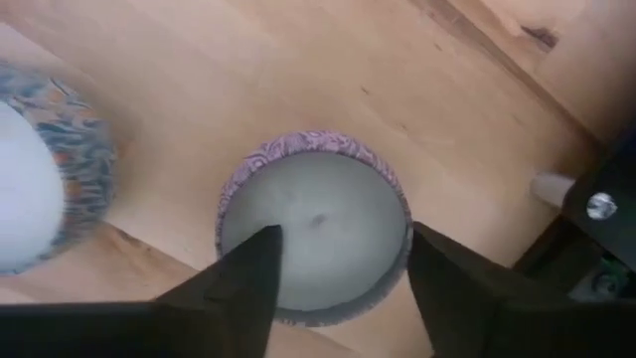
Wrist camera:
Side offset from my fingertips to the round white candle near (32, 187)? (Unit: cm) In the left-right direction, the round white candle near (32, 187) is displaced from the claw by 8.8 cm to the left.
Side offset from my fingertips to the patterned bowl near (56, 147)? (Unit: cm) In the left-right direction, the patterned bowl near (56, 147) is displaced from the claw by 7.9 cm to the left.
